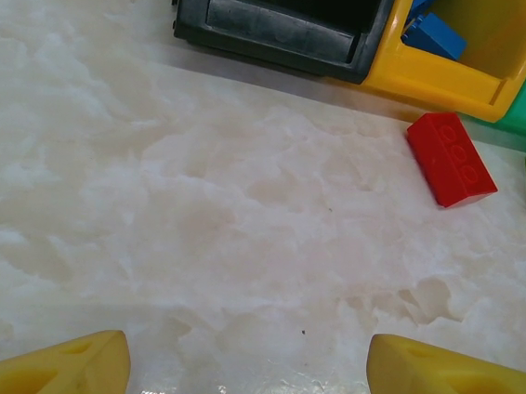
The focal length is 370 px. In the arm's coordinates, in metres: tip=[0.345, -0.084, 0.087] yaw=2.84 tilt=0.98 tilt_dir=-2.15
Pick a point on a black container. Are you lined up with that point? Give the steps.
Black container: pixel (314, 32)
Going straight down, the gripper lands at: (184, 371)
Error right in the image: about 0.052 m
Error up in the image: about 0.181 m
Image right, in the arm's axes = (cos(yaw), sin(yaw)) = (cos(2.84), sin(2.84)) = (-0.955, 0.297)
Image up, in the arm's axes = (-sin(yaw), cos(yaw)) = (-0.297, -0.955)
Move = error right * image right + error up * image up = 0.052 * (-0.955, 0.297) + 0.181 * (-0.297, -0.955) = (-0.103, -0.157) m
New position = tip + move = (0.345, -0.084) + (-0.103, -0.157) = (0.242, -0.241) m
Distance to move = sqrt((-0.103)^2 + (-0.157)^2) = 0.188 m
Lined up (within 0.02 m)? 0.188 >= 0.02, so no
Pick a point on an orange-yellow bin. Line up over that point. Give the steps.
Orange-yellow bin: pixel (503, 24)
Going straight down, the gripper lands at: (184, 371)
Error right in the image: about 0.202 m
Error up in the image: about 0.237 m
Image right, in the arm's axes = (cos(yaw), sin(yaw)) = (cos(2.84), sin(2.84)) = (-0.955, 0.297)
Image up, in the arm's axes = (-sin(yaw), cos(yaw)) = (-0.297, -0.955)
Move = error right * image right + error up * image up = 0.202 * (-0.955, 0.297) + 0.237 * (-0.297, -0.955) = (-0.263, -0.166) m
New position = tip + move = (0.345, -0.084) + (-0.263, -0.166) = (0.082, -0.250) m
Distance to move = sqrt((-0.263)^2 + (-0.166)^2) = 0.311 m
Lined up to begin with (within 0.02 m)? 0.311 >= 0.02, so no
